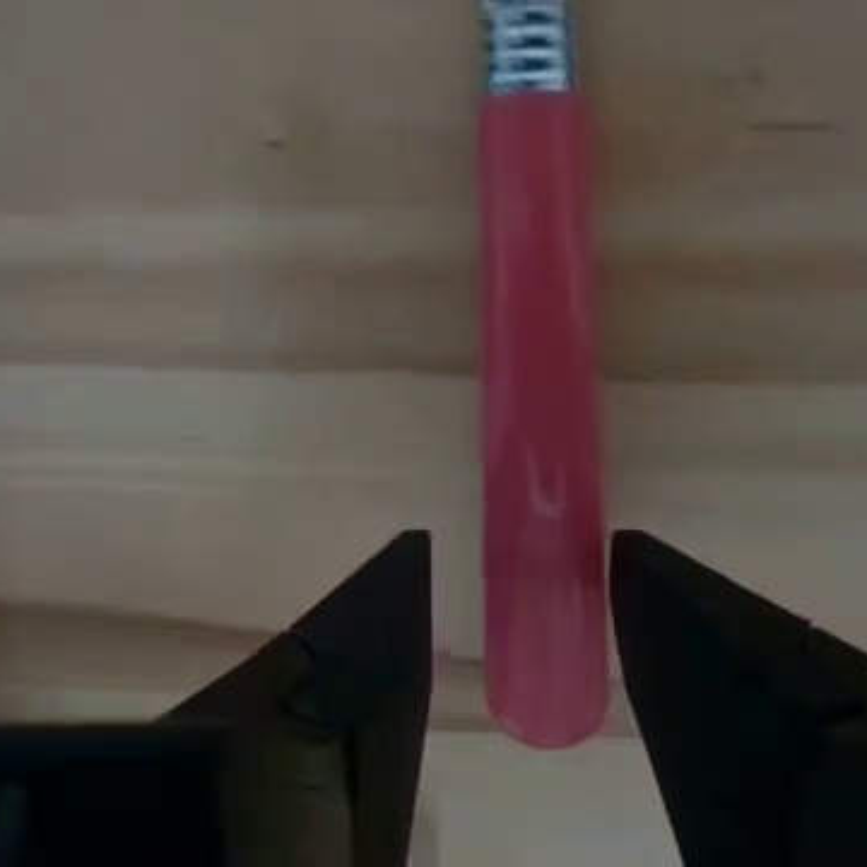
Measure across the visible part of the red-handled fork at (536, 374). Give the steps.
True size ≈ 1.5 cm
Opposite edges: (482, 375), (595, 373)
Apparent size = √((595 − 482)² + (375 − 373)²) = 113 px
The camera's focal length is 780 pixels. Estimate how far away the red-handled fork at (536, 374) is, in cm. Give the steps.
Distance = focal length × true size / apparent size = 780 × 1.5 / 113 = 10.4 cm
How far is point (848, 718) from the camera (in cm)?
5.9
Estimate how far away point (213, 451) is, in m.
0.12
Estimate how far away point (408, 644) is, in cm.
7.7
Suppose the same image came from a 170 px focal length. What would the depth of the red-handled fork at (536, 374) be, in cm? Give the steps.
Distance = focal length × true size / apparent size = 170 × 1.5 / 113 = 2.3 cm
